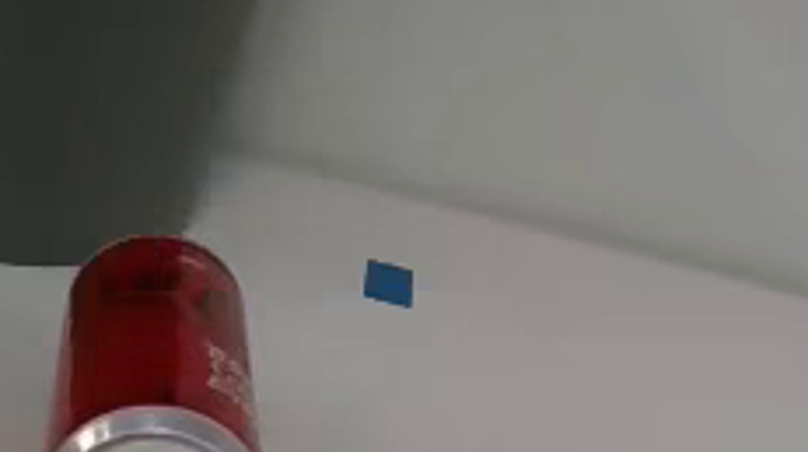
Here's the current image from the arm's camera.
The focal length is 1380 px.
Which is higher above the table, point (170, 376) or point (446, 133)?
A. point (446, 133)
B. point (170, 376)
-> B
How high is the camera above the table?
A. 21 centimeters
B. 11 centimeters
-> A
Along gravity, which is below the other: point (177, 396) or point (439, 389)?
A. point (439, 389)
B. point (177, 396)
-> A
